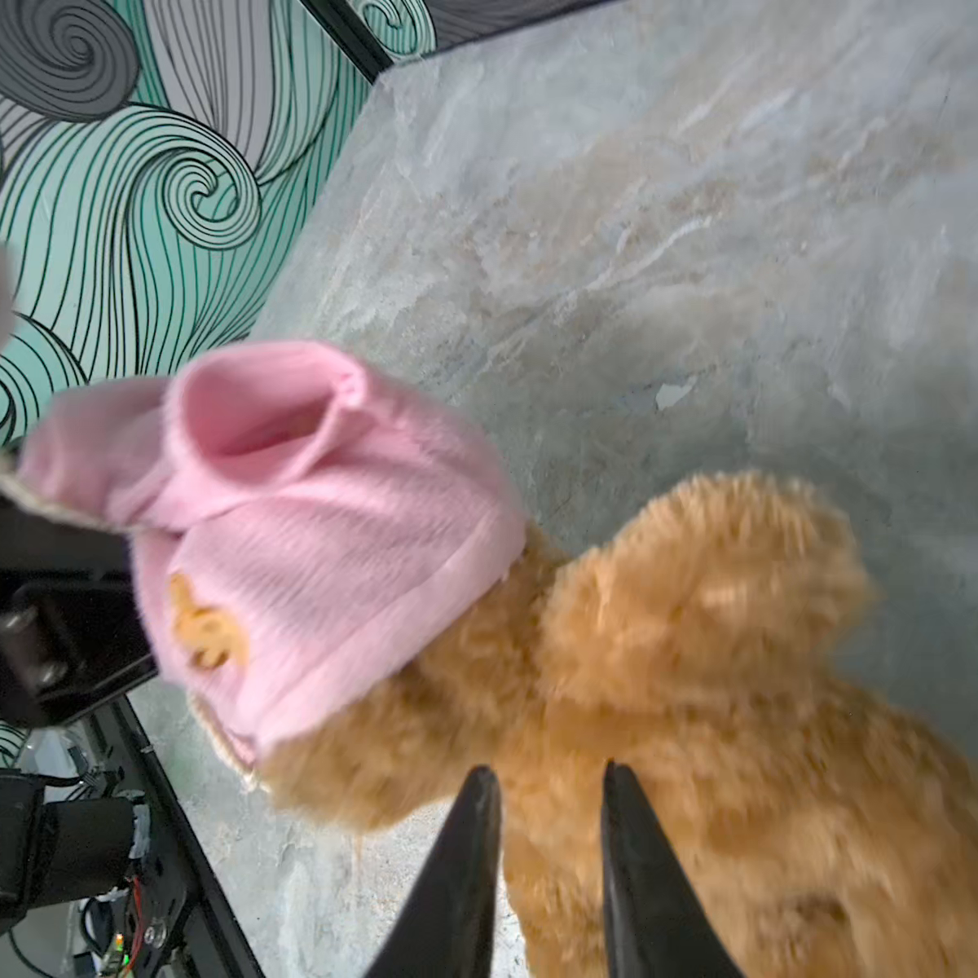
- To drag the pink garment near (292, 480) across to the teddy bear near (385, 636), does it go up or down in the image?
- Down
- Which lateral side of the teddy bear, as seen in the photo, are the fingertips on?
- Right
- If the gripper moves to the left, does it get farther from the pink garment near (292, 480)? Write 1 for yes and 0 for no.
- 0
